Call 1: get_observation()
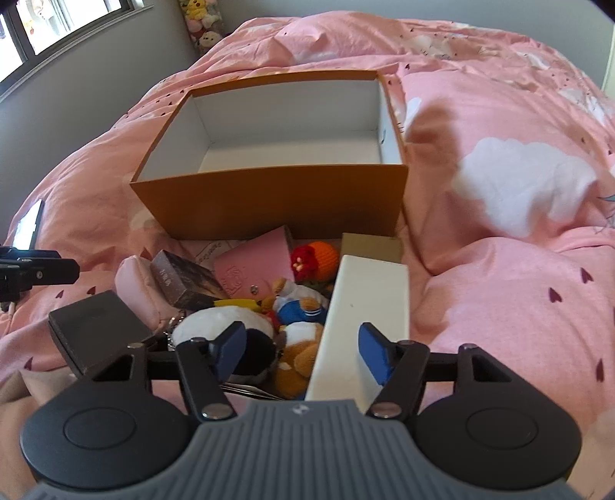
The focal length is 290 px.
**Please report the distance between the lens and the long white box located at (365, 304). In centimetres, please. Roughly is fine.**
21 cm

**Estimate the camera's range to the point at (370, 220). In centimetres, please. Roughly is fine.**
31 cm

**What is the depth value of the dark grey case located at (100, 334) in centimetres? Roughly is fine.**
18 cm

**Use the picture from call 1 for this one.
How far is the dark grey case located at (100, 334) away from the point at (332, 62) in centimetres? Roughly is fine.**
74 cm

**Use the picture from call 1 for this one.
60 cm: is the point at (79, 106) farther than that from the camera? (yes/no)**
Yes

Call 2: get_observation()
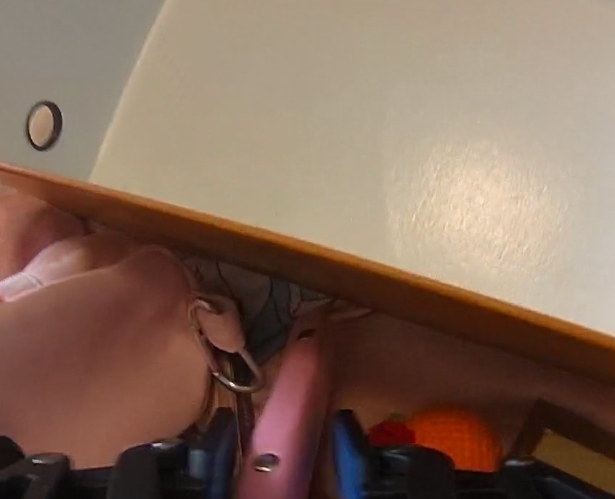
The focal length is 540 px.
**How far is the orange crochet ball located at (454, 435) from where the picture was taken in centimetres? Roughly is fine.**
18 cm

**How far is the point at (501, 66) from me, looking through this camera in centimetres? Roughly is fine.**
24 cm

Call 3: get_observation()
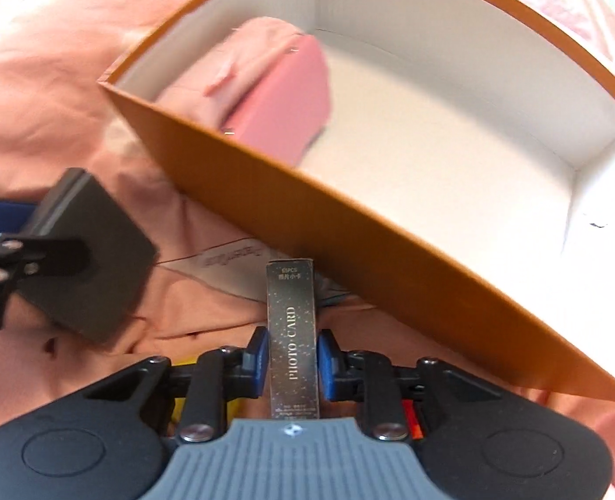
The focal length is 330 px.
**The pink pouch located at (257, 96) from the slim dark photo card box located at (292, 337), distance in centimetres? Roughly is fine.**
12 cm

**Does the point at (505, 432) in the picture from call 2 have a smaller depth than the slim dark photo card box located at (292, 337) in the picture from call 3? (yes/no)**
No

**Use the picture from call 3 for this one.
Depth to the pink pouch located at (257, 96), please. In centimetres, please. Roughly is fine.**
16 cm

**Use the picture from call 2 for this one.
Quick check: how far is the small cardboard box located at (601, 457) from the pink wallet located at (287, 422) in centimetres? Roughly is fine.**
11 cm

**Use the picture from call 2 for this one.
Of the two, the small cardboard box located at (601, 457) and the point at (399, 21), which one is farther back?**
The point at (399, 21)

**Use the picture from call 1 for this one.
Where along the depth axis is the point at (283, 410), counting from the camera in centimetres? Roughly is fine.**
5 cm

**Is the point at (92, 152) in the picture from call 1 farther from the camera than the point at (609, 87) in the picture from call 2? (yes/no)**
Yes

